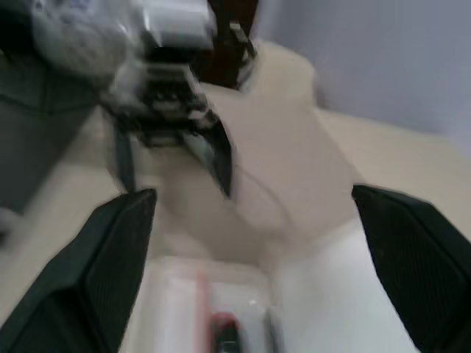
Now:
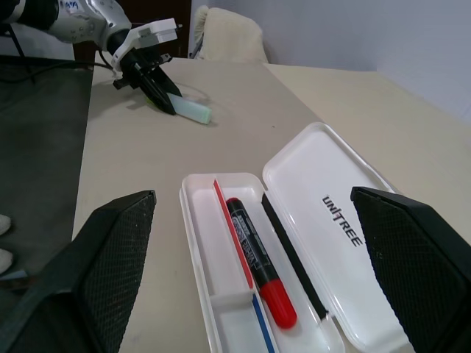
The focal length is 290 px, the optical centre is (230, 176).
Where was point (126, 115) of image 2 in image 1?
hidden
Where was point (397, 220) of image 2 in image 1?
on the gripper
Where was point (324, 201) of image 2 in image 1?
out of view
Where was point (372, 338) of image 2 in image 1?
out of view
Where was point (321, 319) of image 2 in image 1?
out of view
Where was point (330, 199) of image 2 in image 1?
out of view
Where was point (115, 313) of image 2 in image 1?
on the gripper
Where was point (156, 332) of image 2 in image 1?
out of view
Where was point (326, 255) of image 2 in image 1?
out of view
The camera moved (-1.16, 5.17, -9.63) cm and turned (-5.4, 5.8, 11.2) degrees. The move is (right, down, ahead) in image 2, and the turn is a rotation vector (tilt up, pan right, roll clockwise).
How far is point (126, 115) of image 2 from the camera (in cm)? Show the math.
In image 1: hidden, so can't triangulate
Depth: about 41.1 cm
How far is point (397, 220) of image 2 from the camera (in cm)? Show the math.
In image 1: it moves with the camera, so can't triangulate
Depth: about 7.6 cm
